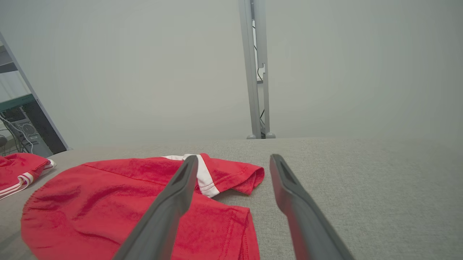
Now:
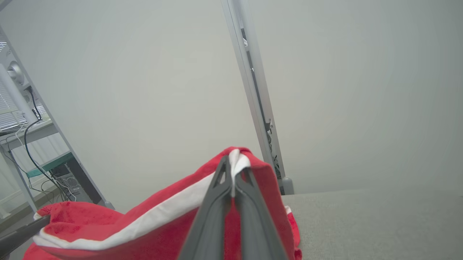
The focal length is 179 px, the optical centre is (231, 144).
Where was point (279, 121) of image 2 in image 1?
[270, 70]
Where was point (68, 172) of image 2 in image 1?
[24, 117]
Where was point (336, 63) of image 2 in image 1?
[338, 10]
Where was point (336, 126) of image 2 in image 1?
[327, 82]
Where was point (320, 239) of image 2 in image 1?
[309, 165]
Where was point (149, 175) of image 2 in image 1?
[120, 121]
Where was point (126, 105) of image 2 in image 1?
[97, 31]
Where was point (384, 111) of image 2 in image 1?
[375, 71]
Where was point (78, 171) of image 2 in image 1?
[36, 120]
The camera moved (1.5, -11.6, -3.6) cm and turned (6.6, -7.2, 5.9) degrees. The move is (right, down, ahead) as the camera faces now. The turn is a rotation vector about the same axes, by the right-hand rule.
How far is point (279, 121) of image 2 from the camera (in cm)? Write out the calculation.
Match in image 1: (270, 70)
Lens distortion: small
Without the rotation = (270, 70) rotated by (-6.6, 7.2, -5.9) degrees = (285, 86)
Parallax in y = 86 - 121 = -35 px
Pixels from centre = 86 - 144 = -58 px
Depth = (focal length * move down - pixels from centre * move ahead) / parallax = (179 * (-11.6) - (-58) * (-3.6)) / (-35) = (-2076.4 - 208.8) / (-35) = -2285.2 / (-35) = 65.3 cm
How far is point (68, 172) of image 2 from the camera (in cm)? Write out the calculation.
Match in image 1: (24, 117)
Lens distortion: too large to triangulate
Estimated depth: about 138.2 cm
